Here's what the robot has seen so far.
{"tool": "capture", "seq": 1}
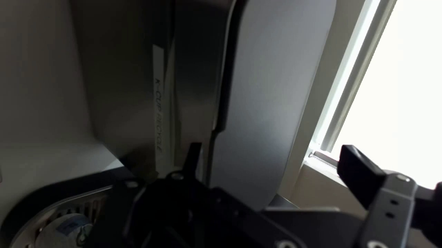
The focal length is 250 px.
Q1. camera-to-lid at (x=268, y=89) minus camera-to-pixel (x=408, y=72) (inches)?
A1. -19.4 inches.

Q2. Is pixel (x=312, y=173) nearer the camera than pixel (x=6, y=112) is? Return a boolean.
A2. False

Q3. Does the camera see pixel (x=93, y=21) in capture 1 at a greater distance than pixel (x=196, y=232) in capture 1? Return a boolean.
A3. True

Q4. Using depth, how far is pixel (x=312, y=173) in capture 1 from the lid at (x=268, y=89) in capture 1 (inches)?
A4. 27.2 inches.

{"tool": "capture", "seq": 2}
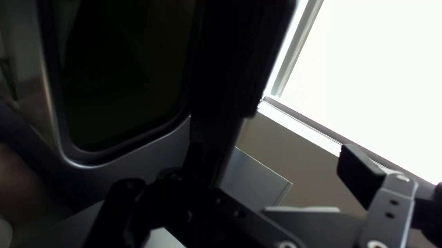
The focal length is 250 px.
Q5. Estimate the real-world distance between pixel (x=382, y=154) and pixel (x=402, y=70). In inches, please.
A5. 8.9 inches.

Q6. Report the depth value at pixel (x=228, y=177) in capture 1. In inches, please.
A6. 7.4 inches.

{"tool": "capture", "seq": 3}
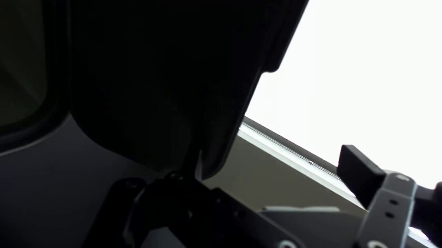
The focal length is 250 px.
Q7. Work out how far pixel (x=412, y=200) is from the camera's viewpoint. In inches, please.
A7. 3.7 inches.

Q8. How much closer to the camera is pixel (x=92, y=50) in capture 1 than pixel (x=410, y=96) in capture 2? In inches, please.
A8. 13.9 inches.

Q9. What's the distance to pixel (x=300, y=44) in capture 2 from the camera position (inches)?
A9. 28.6 inches.

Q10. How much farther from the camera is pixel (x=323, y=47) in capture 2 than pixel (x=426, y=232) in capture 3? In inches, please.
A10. 23.1 inches.

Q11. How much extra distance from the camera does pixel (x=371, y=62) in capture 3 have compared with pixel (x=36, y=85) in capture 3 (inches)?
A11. 15.8 inches.

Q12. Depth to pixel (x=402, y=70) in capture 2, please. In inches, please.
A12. 23.9 inches.

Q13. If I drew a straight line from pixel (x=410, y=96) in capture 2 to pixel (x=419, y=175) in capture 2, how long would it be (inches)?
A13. 8.3 inches.

